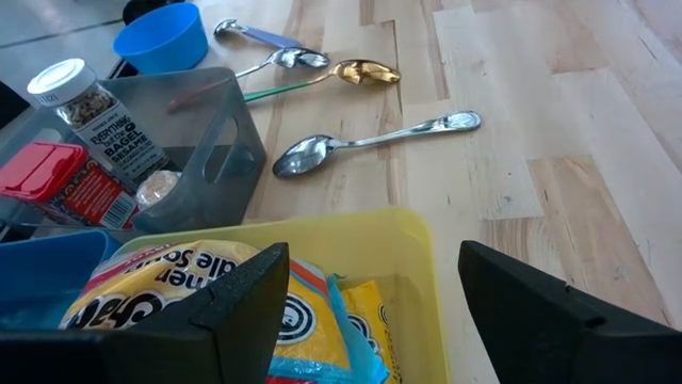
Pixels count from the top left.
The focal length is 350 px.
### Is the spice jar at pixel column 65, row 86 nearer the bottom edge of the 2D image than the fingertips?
No.

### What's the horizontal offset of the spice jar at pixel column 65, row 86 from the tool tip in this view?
That's 20.4 cm to the left.

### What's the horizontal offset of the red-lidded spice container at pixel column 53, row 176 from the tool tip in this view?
That's 20.6 cm to the left.

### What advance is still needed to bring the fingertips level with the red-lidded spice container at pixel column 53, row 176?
12.3 cm.

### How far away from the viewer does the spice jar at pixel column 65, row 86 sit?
The camera is 23.7 cm from the spice jar at pixel column 65, row 86.

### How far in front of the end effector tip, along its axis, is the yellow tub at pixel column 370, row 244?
I'd say 8.2 cm.

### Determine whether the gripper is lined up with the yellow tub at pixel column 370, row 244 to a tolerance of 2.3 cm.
No.

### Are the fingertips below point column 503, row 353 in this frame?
No.

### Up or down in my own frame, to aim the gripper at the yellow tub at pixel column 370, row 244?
In the gripper's own frame, pointing straight at the yellow tub at pixel column 370, row 244 requires the gripper to move down.

